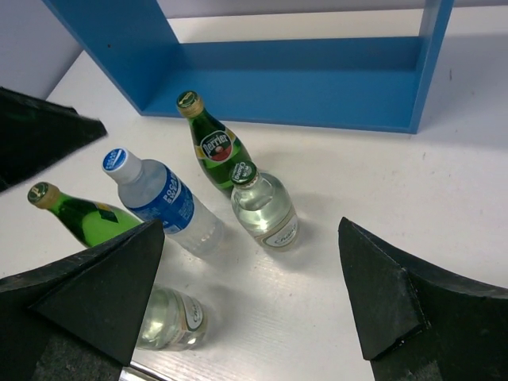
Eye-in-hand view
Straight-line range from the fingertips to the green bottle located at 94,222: 298 millimeters.
